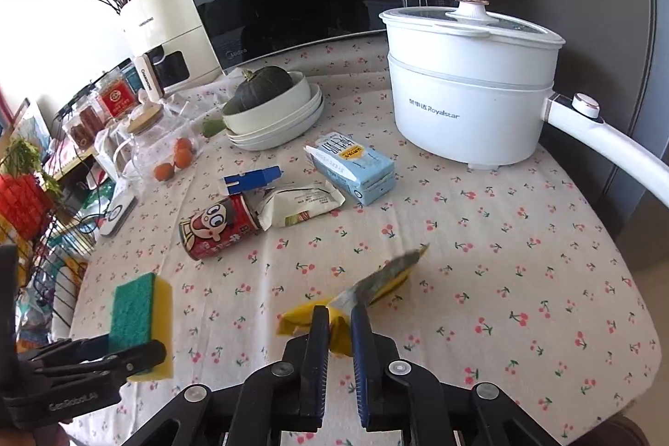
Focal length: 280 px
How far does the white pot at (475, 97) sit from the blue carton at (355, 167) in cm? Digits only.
14.9

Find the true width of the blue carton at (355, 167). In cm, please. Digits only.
5.5

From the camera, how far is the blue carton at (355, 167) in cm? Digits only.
29.0

